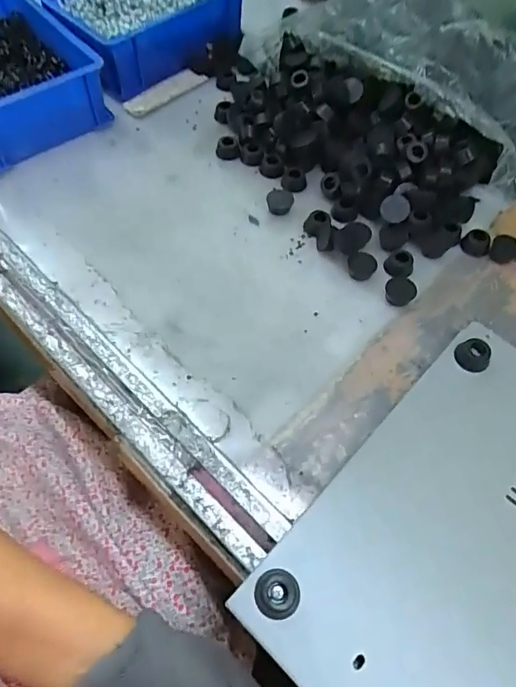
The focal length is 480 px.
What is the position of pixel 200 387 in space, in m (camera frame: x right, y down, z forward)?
(-0.043, 0.032, 0.356)

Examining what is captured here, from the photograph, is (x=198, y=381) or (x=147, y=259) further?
(x=147, y=259)

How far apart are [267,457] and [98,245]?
241 mm

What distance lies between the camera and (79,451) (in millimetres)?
444

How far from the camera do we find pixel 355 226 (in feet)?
1.380

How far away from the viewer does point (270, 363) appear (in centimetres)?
36.8

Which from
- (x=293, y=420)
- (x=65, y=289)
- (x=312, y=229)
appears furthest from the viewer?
(x=312, y=229)

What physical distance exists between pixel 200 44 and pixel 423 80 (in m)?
0.275

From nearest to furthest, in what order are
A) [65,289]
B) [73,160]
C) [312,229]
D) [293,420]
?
[293,420] < [65,289] < [312,229] < [73,160]

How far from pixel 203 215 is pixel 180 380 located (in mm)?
177

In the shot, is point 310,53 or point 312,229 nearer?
point 312,229

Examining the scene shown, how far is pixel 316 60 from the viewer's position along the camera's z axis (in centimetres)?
49.7

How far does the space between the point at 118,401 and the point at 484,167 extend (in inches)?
14.85

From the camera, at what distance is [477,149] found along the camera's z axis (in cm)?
43.7

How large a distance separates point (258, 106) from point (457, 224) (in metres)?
0.228

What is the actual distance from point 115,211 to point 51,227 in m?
0.058

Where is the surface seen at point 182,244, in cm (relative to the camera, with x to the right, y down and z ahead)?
(-6.9, -9.1, 43.9)

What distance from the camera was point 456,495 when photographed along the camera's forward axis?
311mm

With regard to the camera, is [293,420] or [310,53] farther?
[310,53]

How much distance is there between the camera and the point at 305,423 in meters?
0.347

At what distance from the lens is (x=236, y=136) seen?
48.4 cm

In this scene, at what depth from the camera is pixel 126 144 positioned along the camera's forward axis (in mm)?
495

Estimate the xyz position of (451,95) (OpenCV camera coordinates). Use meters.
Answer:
(0.172, -0.220, 0.424)
